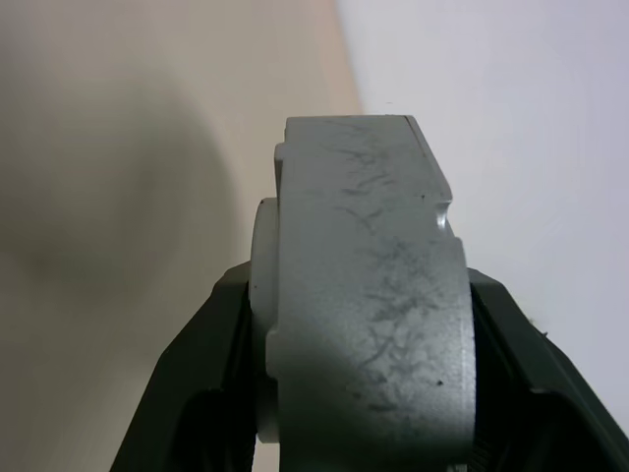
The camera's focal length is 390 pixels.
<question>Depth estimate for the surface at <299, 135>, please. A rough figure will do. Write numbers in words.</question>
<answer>three inches</answer>
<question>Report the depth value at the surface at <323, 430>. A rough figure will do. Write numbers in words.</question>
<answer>two inches</answer>
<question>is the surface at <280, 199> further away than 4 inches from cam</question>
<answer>no</answer>
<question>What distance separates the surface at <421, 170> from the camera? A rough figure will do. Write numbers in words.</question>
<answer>three inches</answer>
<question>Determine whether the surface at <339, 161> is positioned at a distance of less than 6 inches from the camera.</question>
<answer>yes</answer>
